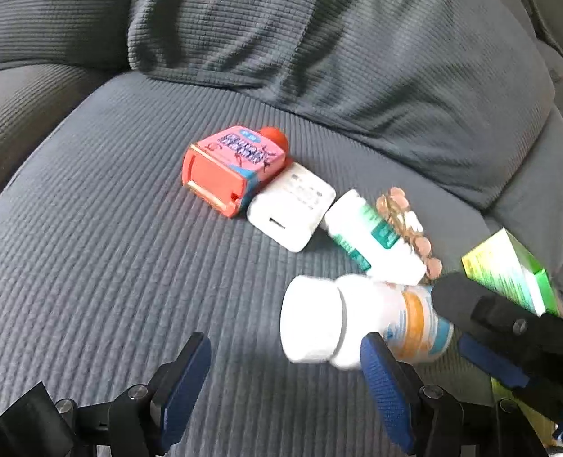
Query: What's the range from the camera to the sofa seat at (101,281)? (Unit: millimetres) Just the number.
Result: 124
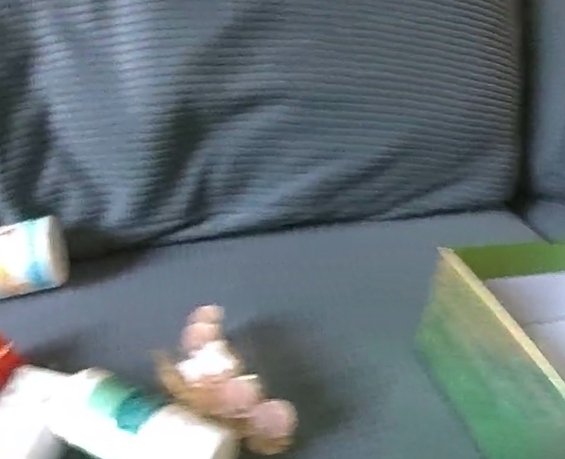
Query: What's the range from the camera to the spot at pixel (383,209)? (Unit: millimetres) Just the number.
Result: 424
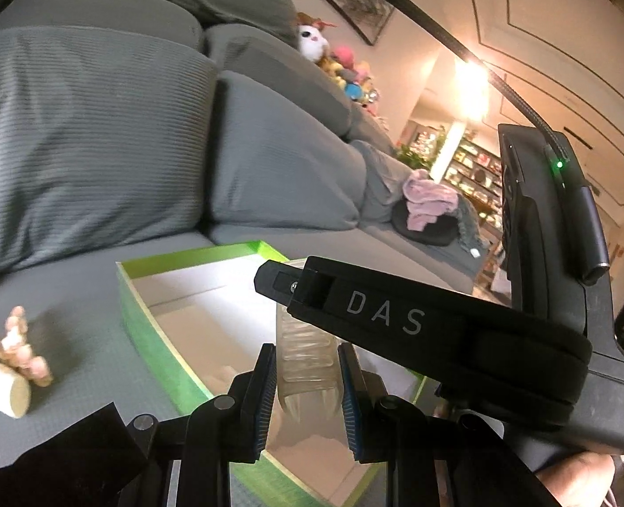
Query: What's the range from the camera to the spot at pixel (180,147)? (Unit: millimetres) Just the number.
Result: 374
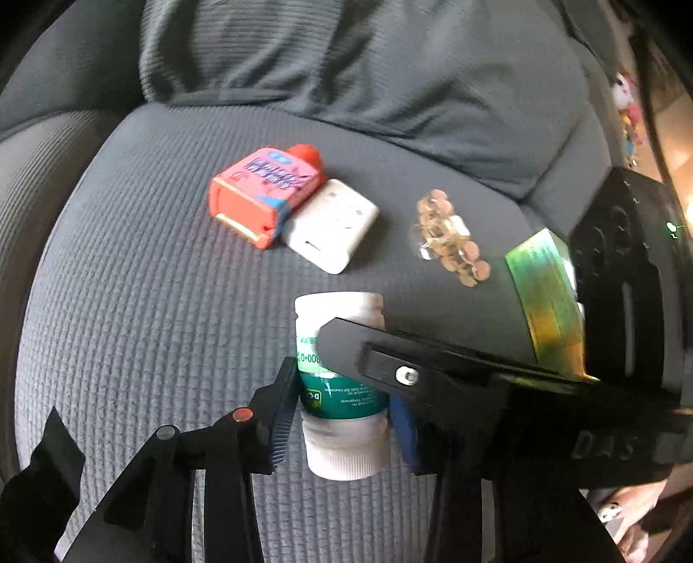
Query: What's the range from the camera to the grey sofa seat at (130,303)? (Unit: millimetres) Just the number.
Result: 114
